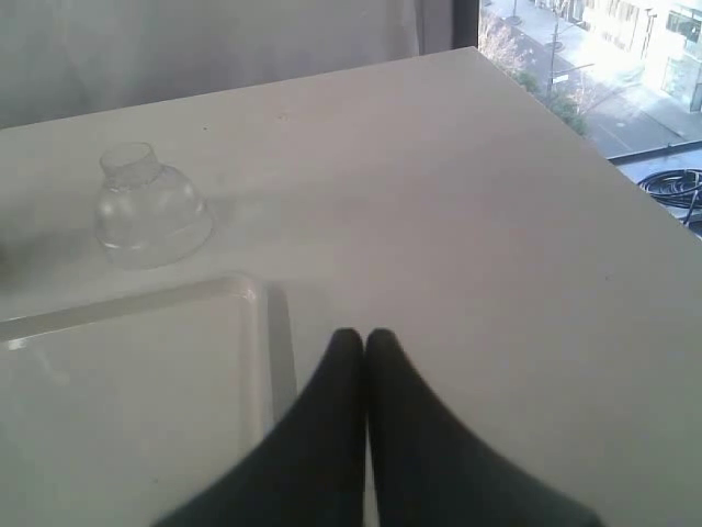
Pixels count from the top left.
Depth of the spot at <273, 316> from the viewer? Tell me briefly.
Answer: The estimated depth of the spot at <273, 316> from the camera is 38.4cm.
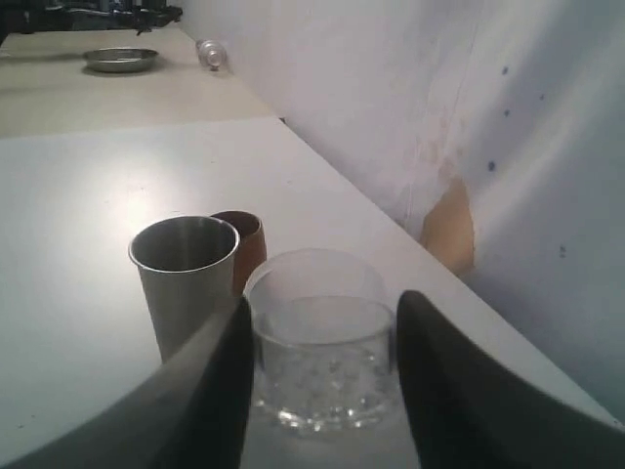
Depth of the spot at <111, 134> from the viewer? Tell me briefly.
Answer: The estimated depth of the spot at <111, 134> from the camera is 102.3cm.
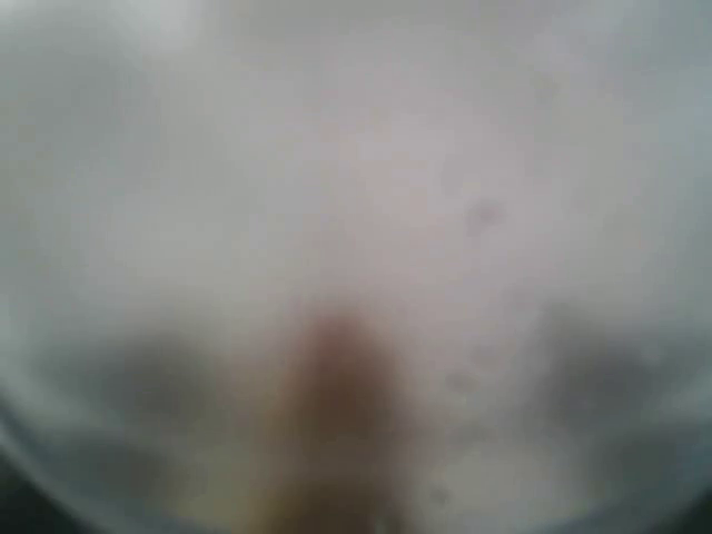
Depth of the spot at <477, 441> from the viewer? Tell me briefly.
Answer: The estimated depth of the spot at <477, 441> from the camera is 6.0cm.
